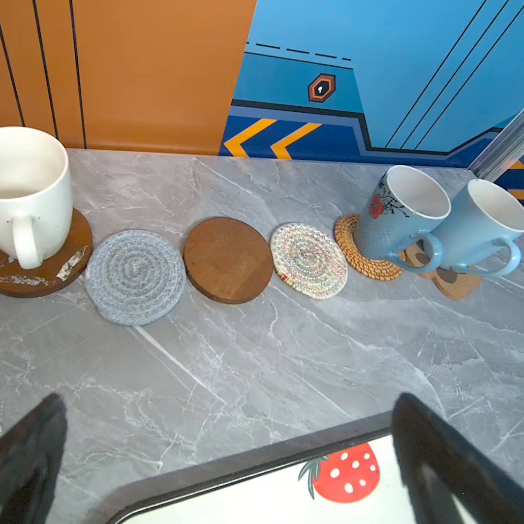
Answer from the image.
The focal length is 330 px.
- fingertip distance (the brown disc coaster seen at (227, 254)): 30 cm
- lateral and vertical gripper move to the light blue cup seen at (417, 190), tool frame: 25 cm right / 7 cm down
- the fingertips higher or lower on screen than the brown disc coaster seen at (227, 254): lower
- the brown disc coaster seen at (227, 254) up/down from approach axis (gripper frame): 12 cm down
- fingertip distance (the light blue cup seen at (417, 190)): 42 cm
